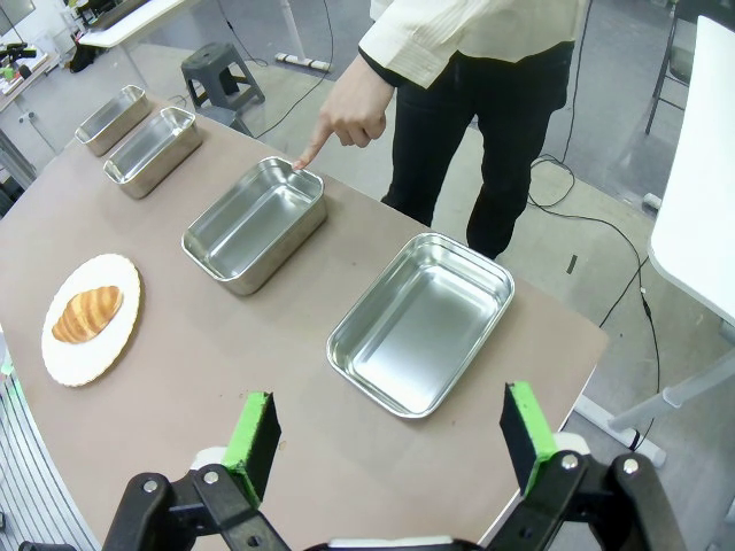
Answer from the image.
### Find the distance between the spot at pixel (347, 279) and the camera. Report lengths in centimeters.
From the viewpoint of this photo, the spot at pixel (347, 279) is 50.2 cm away.

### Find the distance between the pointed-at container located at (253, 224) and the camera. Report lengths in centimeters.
From the viewpoint of this photo, the pointed-at container located at (253, 224) is 57.0 cm away.

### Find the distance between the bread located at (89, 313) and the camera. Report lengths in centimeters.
From the viewpoint of this photo, the bread located at (89, 313) is 50.2 cm away.

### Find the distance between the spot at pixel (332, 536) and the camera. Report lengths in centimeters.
From the viewpoint of this photo, the spot at pixel (332, 536) is 35.7 cm away.

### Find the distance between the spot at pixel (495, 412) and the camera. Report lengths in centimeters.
From the viewpoint of this photo, the spot at pixel (495, 412) is 39.7 cm away.

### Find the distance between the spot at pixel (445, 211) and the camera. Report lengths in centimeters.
From the viewpoint of this photo, the spot at pixel (445, 211) is 165.5 cm away.

